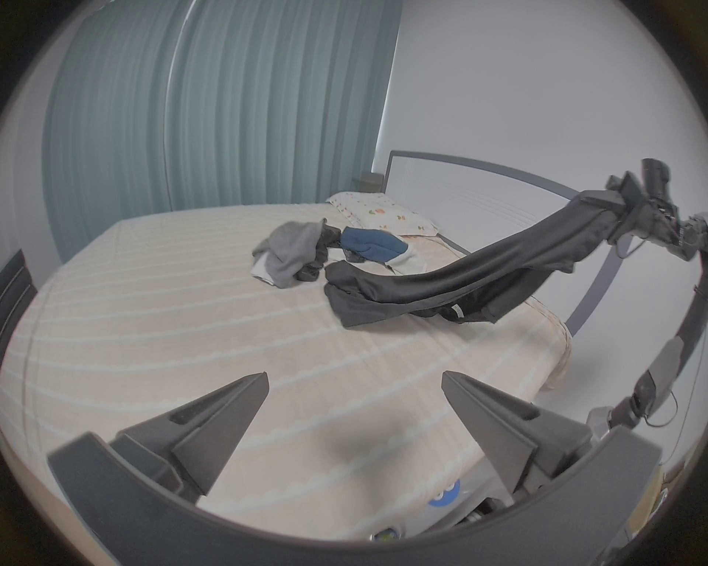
Euclidean distance the surface at x=497, y=349 to the surface at x=413, y=215 (millimeters): 776
front-most of the surface at x=497, y=349, the surface at x=403, y=127: surface at x=497, y=349
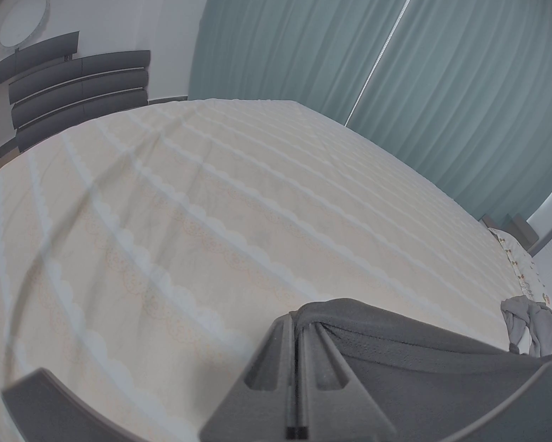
Euclidean distance the surface at x=317, y=128 to the surface at x=223, y=208 (millimeters): 579
front-most of the surface at x=317, y=128, the surface at x=409, y=159: surface at x=317, y=128
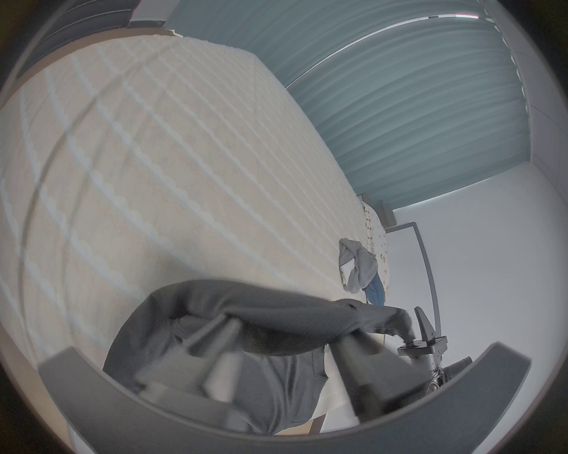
Euclidean distance the surface at x=370, y=172 to the surface at x=187, y=183 (millimeters): 1623
front-most of the surface at x=403, y=241, the surface at x=360, y=109: surface at x=360, y=109
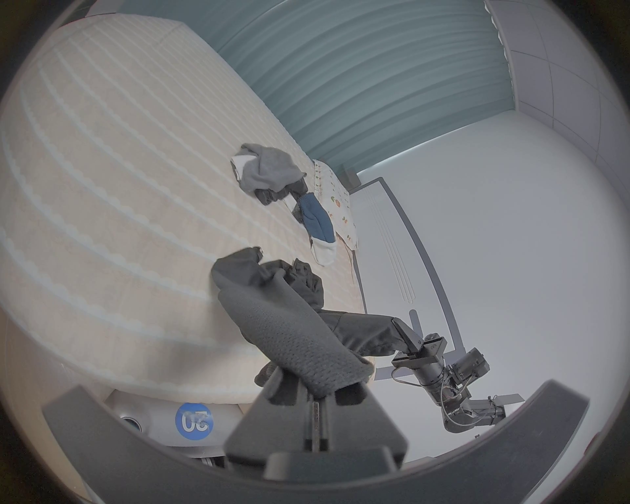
Euclidean distance the surface at x=353, y=144 to the surface at x=209, y=202 (millimeters): 1616
front-most of the surface at x=470, y=267, the surface at x=169, y=331: surface at x=169, y=331
